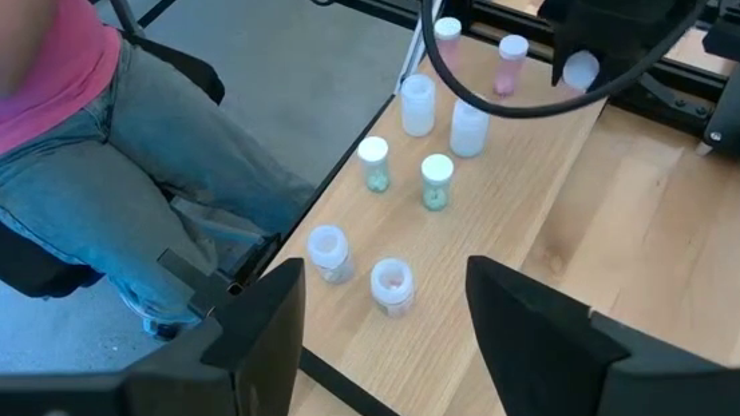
> What's the depth to the surface at (x=511, y=205)? Measure in meters. Use a full sentence.
From the lens, the surface at (x=511, y=205) is about 0.412 m away.
> Farther one, the surface at (x=598, y=167) or the surface at (x=640, y=0)? Use a full sentence.
Comparing the surface at (x=598, y=167) with the surface at (x=640, y=0), the object at greater depth is the surface at (x=598, y=167).
> Measure the straight-line distance from the surface at (x=640, y=0) to the surface at (x=511, y=205). Measure in meters. Use a full sentence.
A string stretched from the surface at (x=640, y=0) to the surface at (x=511, y=205) would measure 0.202 m.
> depth from camera for the surface at (x=341, y=137)
Measure in meters. Use a full sentence.
The distance from the camera to the surface at (x=341, y=137) is 1.616 m.
> Compute the depth of the surface at (x=402, y=127) in camera coordinates. Measure in meters. Use a full sentence.
In this image, the depth of the surface at (x=402, y=127) is roughly 0.472 m.
> camera to the surface at (x=86, y=276) distance pls
Measure in meters. Use a full sentence.
From where the picture was taken, the surface at (x=86, y=276) is about 0.834 m away.
